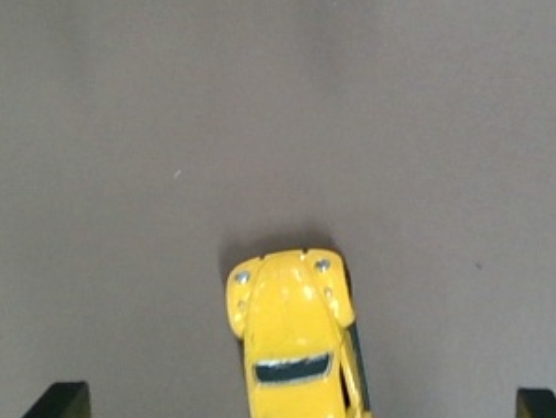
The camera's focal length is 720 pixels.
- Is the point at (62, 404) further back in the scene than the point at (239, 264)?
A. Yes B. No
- B. No
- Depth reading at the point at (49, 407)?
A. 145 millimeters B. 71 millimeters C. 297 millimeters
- A. 145 millimeters
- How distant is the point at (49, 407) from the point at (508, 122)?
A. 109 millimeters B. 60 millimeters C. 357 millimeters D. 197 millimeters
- D. 197 millimeters
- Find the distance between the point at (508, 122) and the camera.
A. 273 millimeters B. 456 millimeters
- A. 273 millimeters
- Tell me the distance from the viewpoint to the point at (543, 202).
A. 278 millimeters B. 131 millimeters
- A. 278 millimeters
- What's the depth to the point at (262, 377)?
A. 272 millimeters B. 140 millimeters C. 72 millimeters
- A. 272 millimeters
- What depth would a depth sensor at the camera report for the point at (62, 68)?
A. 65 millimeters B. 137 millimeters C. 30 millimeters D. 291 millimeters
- D. 291 millimeters
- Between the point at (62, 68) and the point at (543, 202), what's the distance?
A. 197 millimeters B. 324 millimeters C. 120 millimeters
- A. 197 millimeters
